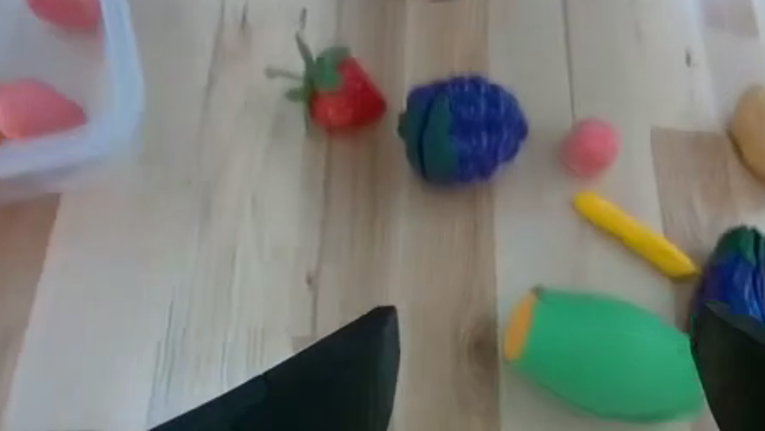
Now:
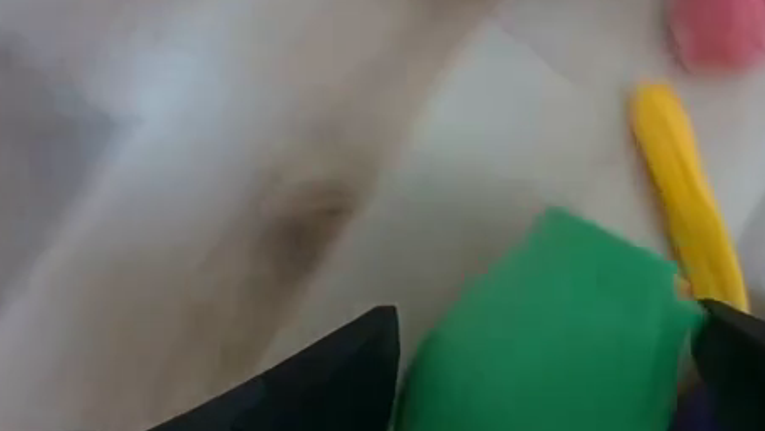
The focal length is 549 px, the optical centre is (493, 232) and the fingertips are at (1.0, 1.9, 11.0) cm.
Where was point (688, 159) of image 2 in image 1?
[616, 213]
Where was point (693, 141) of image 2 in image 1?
[612, 204]
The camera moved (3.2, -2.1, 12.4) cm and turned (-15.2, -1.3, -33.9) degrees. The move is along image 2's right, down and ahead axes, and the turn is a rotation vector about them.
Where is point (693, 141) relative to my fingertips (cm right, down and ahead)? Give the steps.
Same point in image 1: (612, 204)
Lens distortion: small, but the parallax is too slight for a reliable depth
Estimated depth: about 13.3 cm
Right of the camera = (x - centre x) * depth / focal length = (693 - 493) * 13.3 / 549 = 4.8 cm
Down from the camera = (y - centre y) * depth / focal length = (141 - 232) * 13.3 / 549 = -2.2 cm
From the fingertips = (right, down, depth) - fingertips = (4.8, -2.2, 13.3) - (1.0, 1.9, 11.0) = (3.8, -4.1, 2.3) cm
Between the fingers? no
